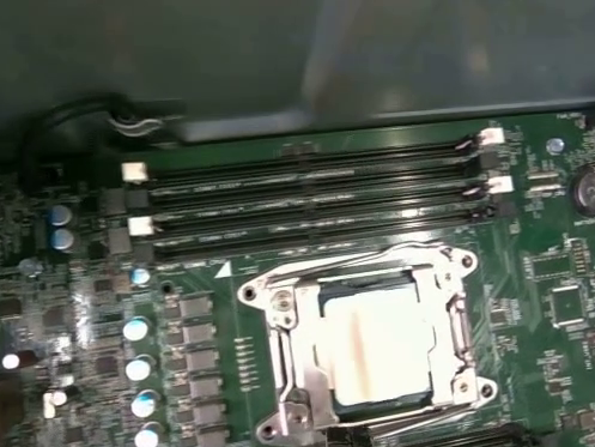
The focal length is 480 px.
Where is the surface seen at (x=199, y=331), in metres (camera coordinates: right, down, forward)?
(-0.037, 0.041, 0.181)

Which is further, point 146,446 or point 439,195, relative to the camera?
point 439,195

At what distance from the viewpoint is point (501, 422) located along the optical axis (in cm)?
19.5

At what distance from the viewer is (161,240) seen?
18.7cm

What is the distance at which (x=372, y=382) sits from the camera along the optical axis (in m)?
0.184

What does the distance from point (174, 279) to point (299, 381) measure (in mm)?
64

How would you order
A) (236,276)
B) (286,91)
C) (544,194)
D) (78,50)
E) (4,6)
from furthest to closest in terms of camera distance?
(544,194) → (236,276) → (286,91) → (78,50) → (4,6)

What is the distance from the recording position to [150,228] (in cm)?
17.3

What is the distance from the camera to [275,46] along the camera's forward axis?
0.138 m

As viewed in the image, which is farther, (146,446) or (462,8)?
(146,446)

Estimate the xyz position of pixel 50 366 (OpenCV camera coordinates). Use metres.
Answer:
(-0.094, 0.054, 0.180)

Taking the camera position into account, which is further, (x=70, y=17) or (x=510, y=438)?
(x=510, y=438)

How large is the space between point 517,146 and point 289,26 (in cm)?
13.4

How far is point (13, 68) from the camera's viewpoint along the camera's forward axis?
131 millimetres

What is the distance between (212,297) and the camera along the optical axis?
0.190m

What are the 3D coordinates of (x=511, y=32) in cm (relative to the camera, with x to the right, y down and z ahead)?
(6.4, -5.7, 14.3)

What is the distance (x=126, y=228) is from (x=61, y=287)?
0.034 meters

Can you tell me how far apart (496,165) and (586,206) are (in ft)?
0.174

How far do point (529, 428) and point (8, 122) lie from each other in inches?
9.12

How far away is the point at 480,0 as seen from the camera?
12.4 cm

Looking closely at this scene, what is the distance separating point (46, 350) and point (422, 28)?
17.3cm

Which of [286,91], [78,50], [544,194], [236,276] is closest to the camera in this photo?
[78,50]

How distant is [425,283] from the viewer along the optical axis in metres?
0.193
